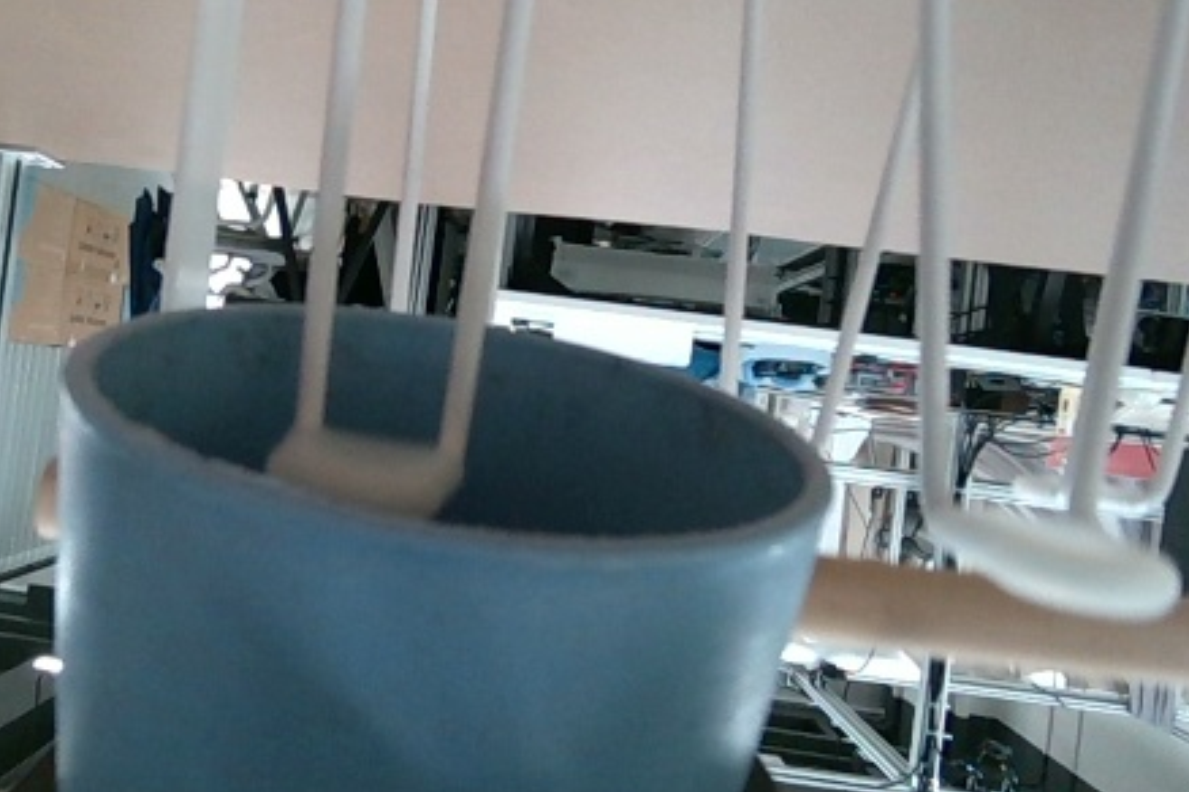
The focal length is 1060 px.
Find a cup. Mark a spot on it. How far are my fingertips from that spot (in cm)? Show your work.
Where the fingertips would meet: pixel (409, 753), depth ≈ 16.4 cm
Cup: pixel (413, 701), depth ≈ 7.9 cm
Ahead = object depth - fingertip depth = 7.9 - 16.4 = -8.5 cm
Right of the fingertips ≈ 0.6 cm
Down from the fingertips ≈ -3.6 cm
Total distance = √(ahead² + right² + down²) = √((-8.5)² + 0.6² + (-3.6)²) = 9.3 cm
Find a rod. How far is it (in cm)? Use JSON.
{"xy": [1117, 638], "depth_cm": 15.4}
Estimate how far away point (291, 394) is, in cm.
13.5
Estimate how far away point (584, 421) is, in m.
0.135
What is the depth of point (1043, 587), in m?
0.150
